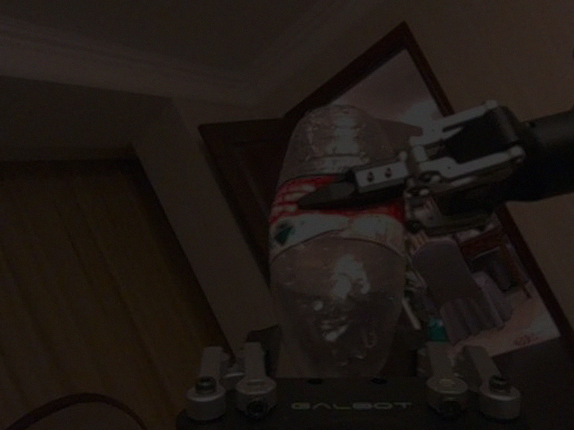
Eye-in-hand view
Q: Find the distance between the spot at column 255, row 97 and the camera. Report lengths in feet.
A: about 9.6 ft
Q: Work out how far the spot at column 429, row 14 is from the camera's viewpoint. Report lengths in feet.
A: about 7.4 ft
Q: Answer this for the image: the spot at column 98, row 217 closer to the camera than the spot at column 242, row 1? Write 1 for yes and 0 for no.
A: 0
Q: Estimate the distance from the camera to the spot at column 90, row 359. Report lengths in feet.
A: about 7.2 ft
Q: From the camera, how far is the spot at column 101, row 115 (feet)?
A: about 7.4 ft
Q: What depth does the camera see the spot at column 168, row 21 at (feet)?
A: about 7.1 ft
